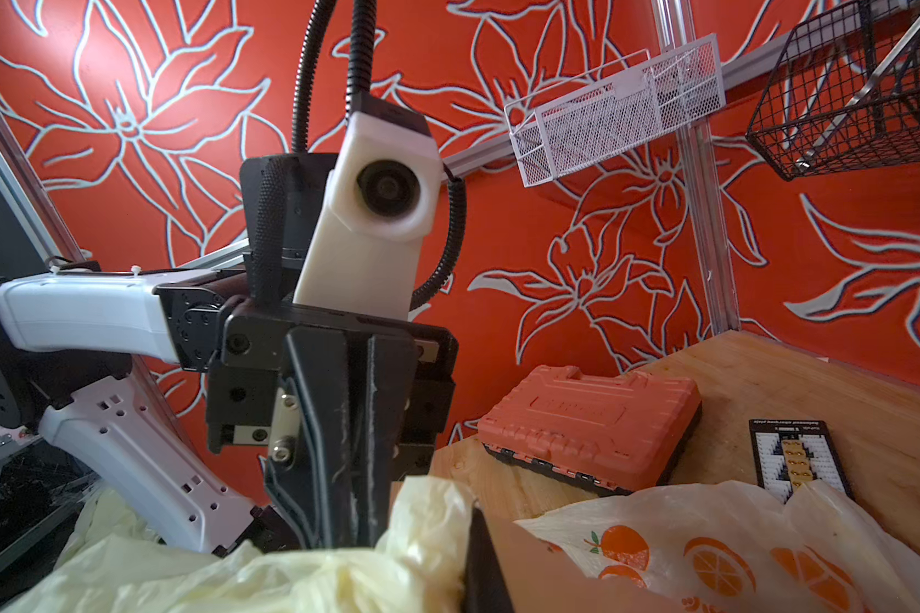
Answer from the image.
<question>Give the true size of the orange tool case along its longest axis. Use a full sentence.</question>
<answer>Taking its longest dimension, the orange tool case measures about 0.282m.</answer>
